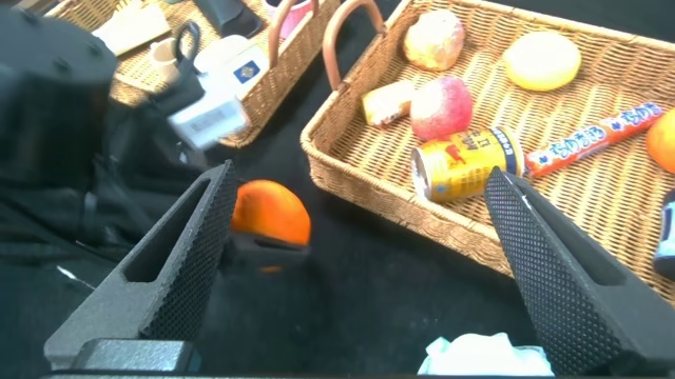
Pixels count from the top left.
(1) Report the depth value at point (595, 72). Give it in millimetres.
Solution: Around 419 mm.
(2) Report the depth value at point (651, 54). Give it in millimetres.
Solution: Around 379 mm.
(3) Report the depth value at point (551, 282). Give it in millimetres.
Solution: Around 88 mm.
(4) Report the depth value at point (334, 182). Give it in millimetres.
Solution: Around 375 mm.
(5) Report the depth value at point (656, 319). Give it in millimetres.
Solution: Around 70 mm.
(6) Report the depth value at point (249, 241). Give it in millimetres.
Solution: Around 246 mm.
